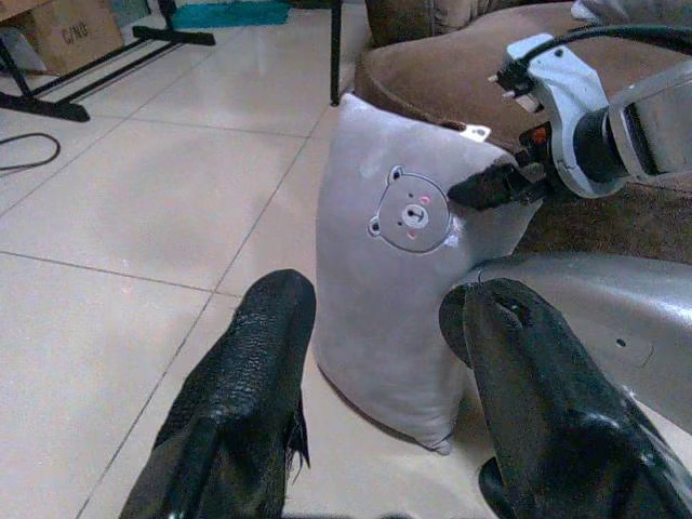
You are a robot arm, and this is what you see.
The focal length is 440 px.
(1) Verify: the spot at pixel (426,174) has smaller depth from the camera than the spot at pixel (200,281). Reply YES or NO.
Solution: YES
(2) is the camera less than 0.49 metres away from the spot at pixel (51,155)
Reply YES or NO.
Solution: NO
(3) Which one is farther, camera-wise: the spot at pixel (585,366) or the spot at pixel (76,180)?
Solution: the spot at pixel (76,180)
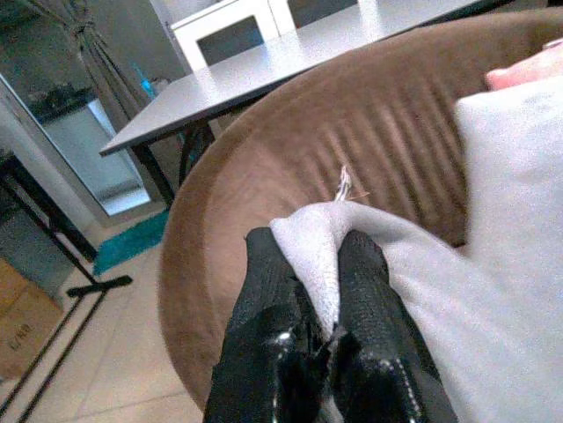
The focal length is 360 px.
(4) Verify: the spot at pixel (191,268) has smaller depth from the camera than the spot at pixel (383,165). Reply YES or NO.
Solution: YES
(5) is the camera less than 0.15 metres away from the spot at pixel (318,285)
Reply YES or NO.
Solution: YES
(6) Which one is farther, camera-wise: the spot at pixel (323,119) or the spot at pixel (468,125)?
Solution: the spot at pixel (323,119)
